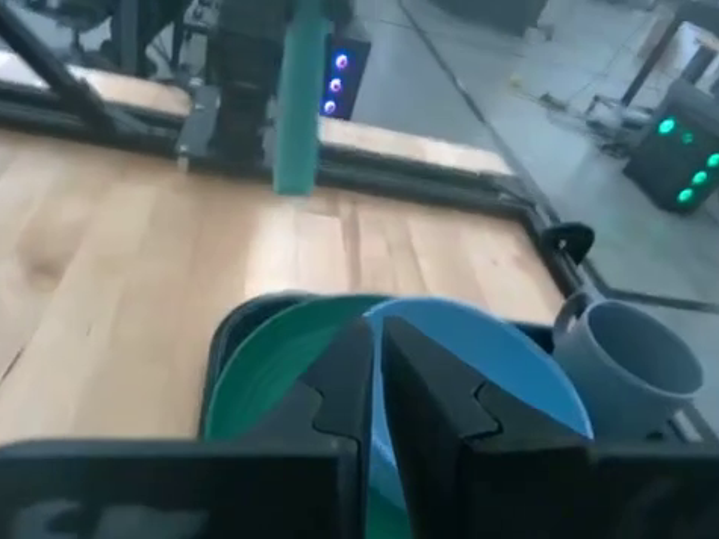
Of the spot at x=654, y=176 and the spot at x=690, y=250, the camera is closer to the spot at x=690, y=250.
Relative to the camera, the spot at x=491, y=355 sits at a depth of 34 centimetres.
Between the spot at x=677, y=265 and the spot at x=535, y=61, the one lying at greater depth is the spot at x=535, y=61.
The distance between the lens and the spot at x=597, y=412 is 35 centimetres.
